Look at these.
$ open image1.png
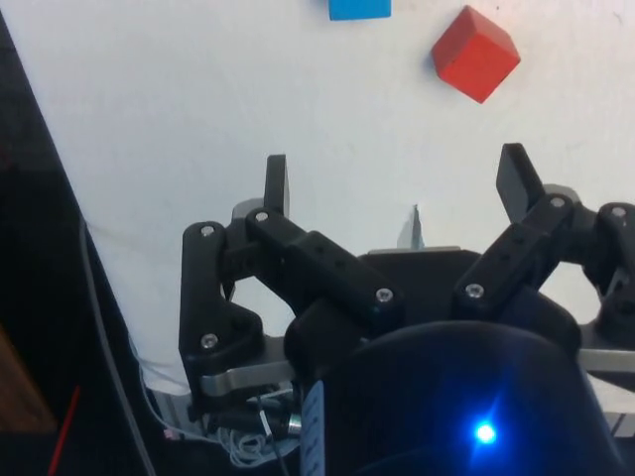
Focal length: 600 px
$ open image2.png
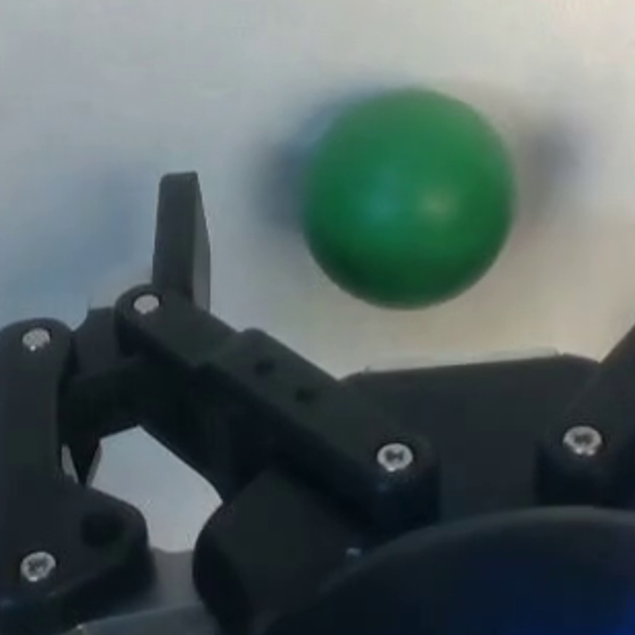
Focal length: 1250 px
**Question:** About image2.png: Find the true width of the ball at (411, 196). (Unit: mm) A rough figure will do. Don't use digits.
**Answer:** forty-three millimetres

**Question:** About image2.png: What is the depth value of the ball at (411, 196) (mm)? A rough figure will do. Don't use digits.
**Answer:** two hundred thirty-three millimetres

